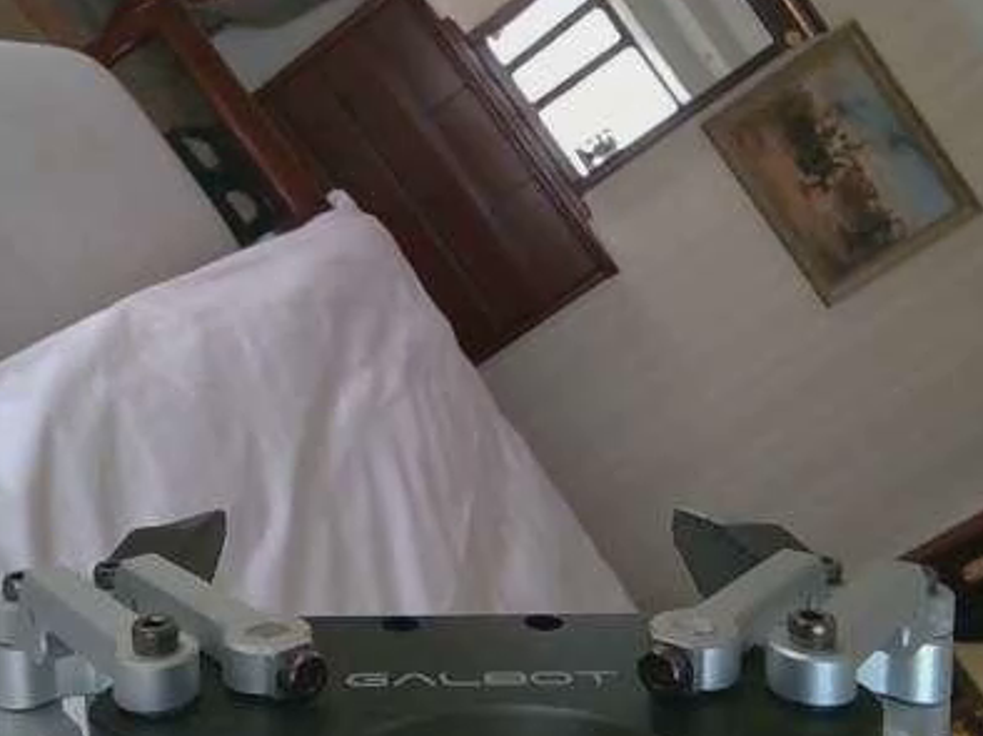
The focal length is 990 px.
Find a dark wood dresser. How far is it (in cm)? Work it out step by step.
Position in the image: (390, 111)
Opposite edges: (331, 34), (555, 308)
Size in the image = √((555 − 331)² + (308 − 34)²) = 354 px
Real size ≈ 113.5 cm
Distance from the camera = focal length × real size / size in the image = 990 × 113.5 / 354 = 317.4 cm
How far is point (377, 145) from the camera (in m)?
3.172
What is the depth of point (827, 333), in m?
3.535
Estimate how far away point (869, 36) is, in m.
3.326
